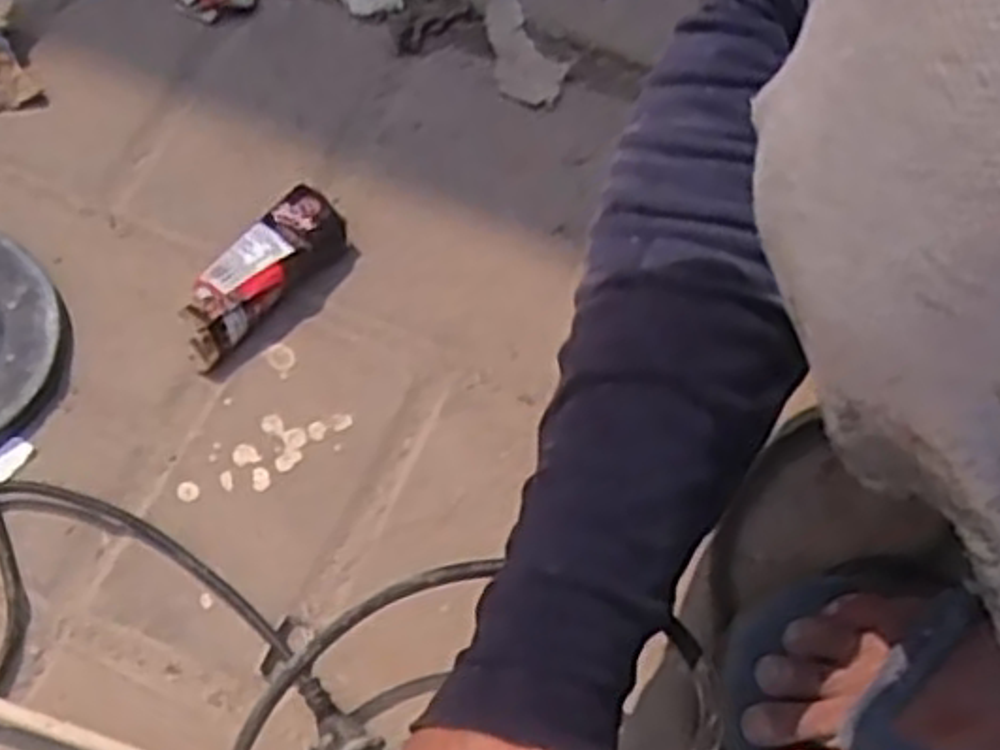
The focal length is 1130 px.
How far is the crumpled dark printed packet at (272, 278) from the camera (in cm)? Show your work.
Endpoints: (190, 338), (336, 208)
True span ~ 10.3 cm
Apparent span = sqrt((336 - 190)**2 + (338 - 208)**2) = 195 px
Distance = focal length * true span / apparent span = 1130 * 10.3 / 195 = 59.7 cm
